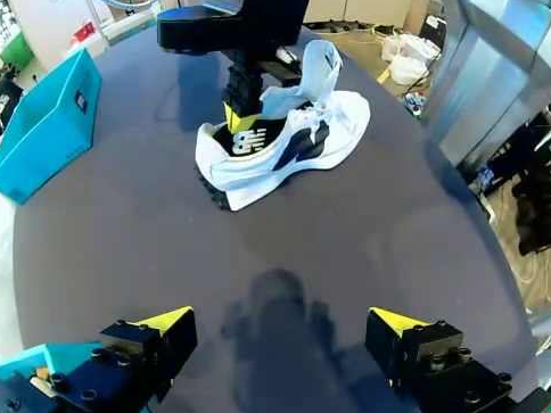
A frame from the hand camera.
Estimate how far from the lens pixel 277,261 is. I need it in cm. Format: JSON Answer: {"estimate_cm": 30.3}
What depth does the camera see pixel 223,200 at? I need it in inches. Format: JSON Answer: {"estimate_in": 12.9}
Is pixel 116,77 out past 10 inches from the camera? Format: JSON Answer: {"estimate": true}
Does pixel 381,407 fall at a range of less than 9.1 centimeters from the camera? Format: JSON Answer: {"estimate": false}
